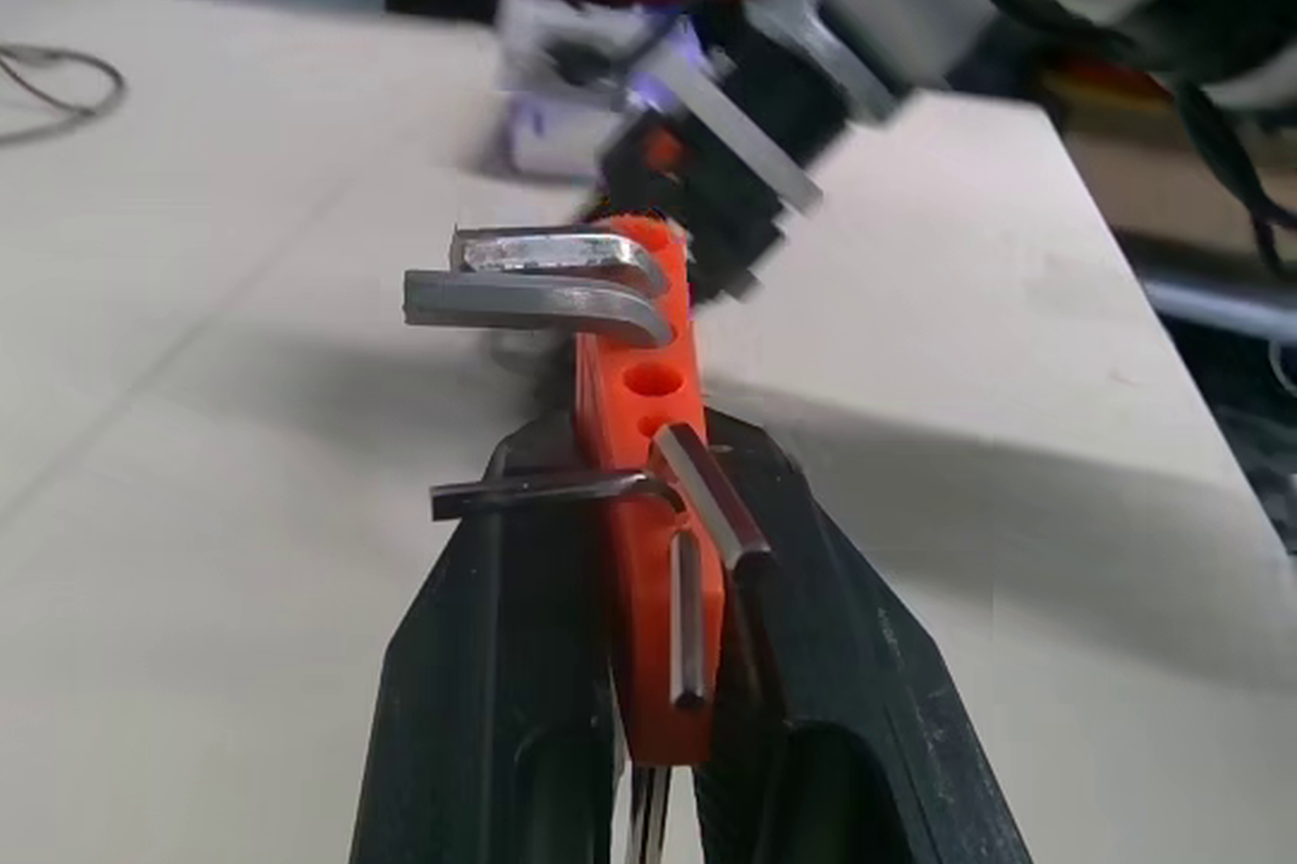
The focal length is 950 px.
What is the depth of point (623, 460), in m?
0.08
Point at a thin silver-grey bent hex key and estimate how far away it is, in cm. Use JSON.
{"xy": [441, 297], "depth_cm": 7.8}
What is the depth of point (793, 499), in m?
0.07
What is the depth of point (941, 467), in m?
0.33
